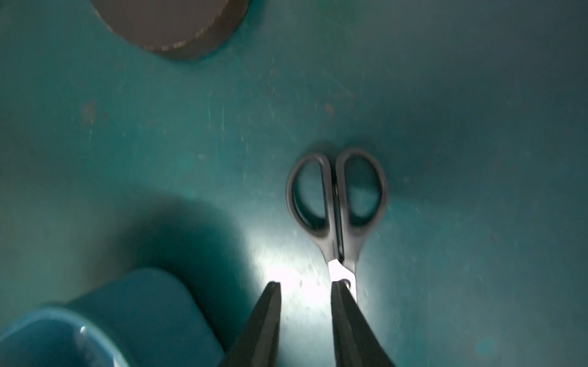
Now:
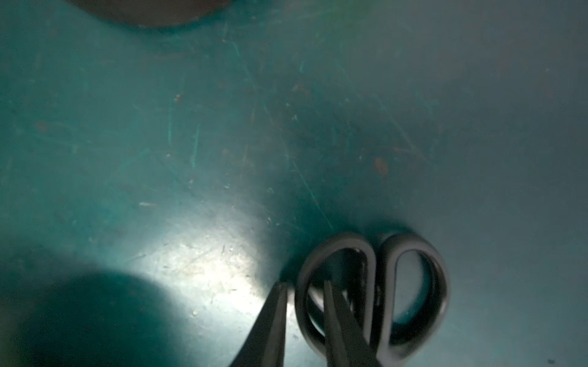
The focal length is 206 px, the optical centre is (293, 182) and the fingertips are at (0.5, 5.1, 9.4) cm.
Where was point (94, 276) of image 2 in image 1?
[181, 202]
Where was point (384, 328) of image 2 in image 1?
[342, 213]
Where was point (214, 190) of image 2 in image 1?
[235, 142]
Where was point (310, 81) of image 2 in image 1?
[279, 66]
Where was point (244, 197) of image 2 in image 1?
[252, 143]
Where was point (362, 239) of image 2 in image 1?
[319, 153]
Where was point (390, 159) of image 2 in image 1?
[334, 102]
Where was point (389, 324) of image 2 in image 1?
[346, 211]
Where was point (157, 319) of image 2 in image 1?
[213, 226]
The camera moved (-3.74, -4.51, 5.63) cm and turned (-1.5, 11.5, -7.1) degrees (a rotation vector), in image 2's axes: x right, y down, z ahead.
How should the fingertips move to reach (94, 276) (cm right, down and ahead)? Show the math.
Match in image 1: (181, 202)
Lens distortion: small
Without the rotation = (181, 202) rotated by (1.5, -11.5, 7.1) degrees = (119, 180)
Shift in y = 180 - 276 = -96 px
Pixels from centre = 180 - 182 = -2 px
Depth = (focal length · move down - pixels from centre · move ahead) / shift = (206 · (-4.51) - (-2) · 5.63) / (-96) = (-929.06 - (-11.26)) / (-96) = -917.8 / (-96) = 9.6 cm
Right of the camera ≈ -9.3 cm
Down from the camera ≈ 4.1 cm
From the fingertips = (right, down, depth) - fingertips = (-9.3, 4.1, 9.6) - (0.5, 5.1, 9.4) = (-9.8, -1.0, 0.2) cm
Between the fingers? no
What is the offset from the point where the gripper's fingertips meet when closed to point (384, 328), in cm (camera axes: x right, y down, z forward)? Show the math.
Match in image 1: (342, 213)
Lens distortion: small
Without the rotation = (342, 213) rotated by (1.5, -11.5, 7.1) degrees = (296, 210)
Shift in y = 210 - 328 = -118 px
Pixels from centre = 210 - 182 = 28 px
Depth = (focal length · move down - pixels from centre · move ahead) / shift = (206 · (-4.51) - 28 · 5.63) / (-118) = (-929.06 - 157.64) / (-118) = -1086.7 / (-118) = 9.2 cm
Right of the camera ≈ 4.1 cm
Down from the camera ≈ 6.2 cm
From the fingertips = (right, down, depth) - fingertips = (4.1, 6.2, 9.2) - (0.5, 5.1, 9.4) = (3.6, 1.1, -0.2) cm
Between the fingers? maybe
